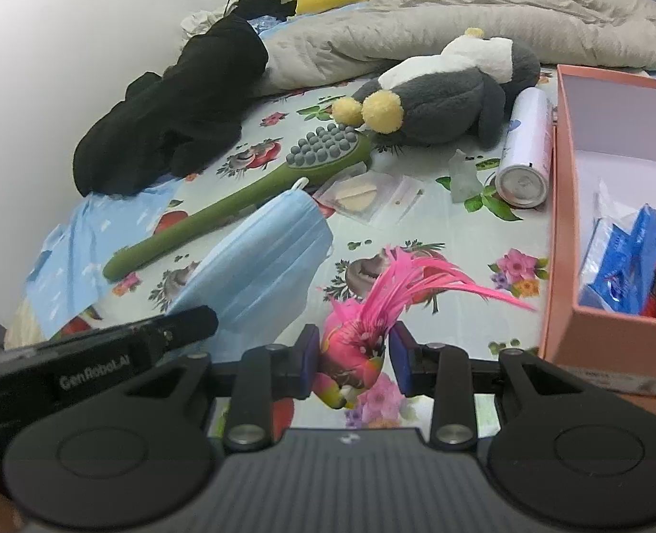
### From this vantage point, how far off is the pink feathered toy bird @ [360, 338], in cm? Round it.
14 centimeters

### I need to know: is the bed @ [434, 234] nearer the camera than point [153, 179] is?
yes

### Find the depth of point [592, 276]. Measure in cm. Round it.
24 centimeters

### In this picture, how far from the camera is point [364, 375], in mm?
133 millimeters

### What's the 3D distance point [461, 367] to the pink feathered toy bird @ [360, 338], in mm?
61 millimeters

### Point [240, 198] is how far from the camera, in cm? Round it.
49 centimeters

